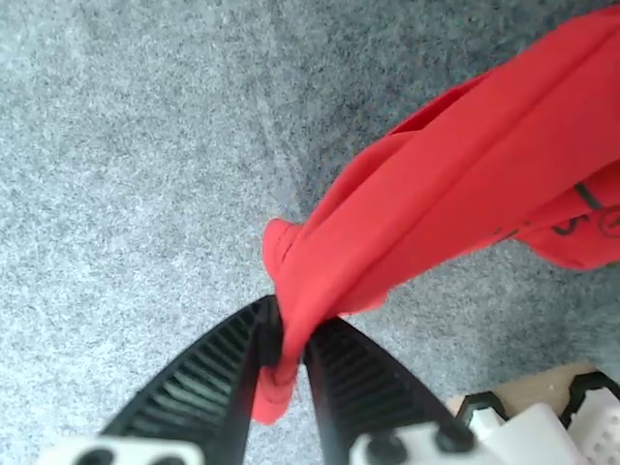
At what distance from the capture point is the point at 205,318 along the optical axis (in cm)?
22.3

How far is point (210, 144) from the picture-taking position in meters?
0.20

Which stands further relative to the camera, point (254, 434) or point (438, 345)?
point (254, 434)

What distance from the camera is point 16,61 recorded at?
189 mm

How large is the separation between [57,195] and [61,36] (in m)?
0.07

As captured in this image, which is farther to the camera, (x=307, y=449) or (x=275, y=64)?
(x=307, y=449)

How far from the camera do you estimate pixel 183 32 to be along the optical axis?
0.18 meters

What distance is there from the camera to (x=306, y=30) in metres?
0.18

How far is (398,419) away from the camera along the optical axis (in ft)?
0.28

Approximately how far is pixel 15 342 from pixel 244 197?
0.504ft

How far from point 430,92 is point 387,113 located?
1.9 cm

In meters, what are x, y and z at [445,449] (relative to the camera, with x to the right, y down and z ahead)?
(0.023, 0.036, 0.073)

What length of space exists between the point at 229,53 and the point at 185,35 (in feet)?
0.06

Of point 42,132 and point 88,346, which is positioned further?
point 88,346

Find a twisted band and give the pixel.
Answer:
(466, 204)

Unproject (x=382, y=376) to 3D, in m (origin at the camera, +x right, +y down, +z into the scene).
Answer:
(0.016, 0.032, 0.097)

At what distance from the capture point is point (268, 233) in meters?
0.20

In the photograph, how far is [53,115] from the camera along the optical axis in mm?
195
